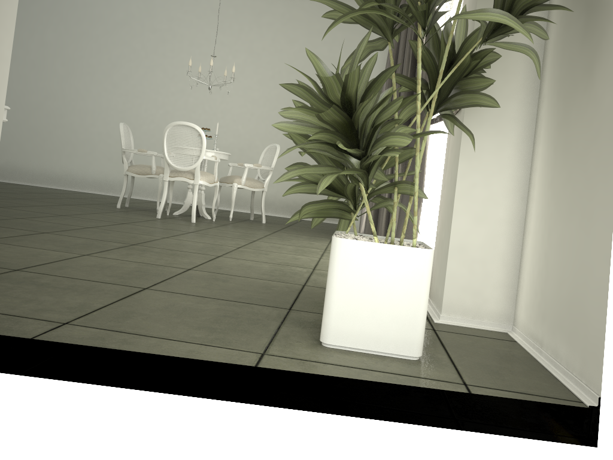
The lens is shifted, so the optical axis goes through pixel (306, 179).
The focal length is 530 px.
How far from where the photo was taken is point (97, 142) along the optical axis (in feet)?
30.0

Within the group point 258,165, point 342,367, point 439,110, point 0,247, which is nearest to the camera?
point 342,367

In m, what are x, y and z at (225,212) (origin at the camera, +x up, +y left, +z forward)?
(-0.50, 1.24, 8.06)

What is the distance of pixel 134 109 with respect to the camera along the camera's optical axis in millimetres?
9097

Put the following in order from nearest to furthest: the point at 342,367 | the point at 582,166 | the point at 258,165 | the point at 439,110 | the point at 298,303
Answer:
the point at 342,367
the point at 582,166
the point at 439,110
the point at 298,303
the point at 258,165

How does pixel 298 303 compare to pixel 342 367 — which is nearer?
pixel 342 367

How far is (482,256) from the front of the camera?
226 centimetres

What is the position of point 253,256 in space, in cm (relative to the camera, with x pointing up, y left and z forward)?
(-52, 36, 363)

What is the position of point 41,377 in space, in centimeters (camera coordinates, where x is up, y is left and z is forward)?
(-54, 72, 144)

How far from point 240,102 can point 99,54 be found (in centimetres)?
265

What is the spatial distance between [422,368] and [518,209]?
962 millimetres

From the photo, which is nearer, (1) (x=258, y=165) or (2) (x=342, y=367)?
(2) (x=342, y=367)

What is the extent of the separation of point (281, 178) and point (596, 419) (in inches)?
44.0

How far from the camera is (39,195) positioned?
700 centimetres

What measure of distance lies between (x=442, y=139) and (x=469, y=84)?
263cm

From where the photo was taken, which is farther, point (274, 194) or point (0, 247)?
point (274, 194)

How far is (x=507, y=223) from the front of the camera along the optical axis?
2.26 meters

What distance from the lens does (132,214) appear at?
5844 mm

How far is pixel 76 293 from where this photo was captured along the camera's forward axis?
201 centimetres

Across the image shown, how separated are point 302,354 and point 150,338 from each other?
0.45m

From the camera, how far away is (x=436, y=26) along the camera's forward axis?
210 centimetres

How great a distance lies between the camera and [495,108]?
2.28 meters

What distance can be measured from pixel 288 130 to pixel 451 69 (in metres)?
0.73
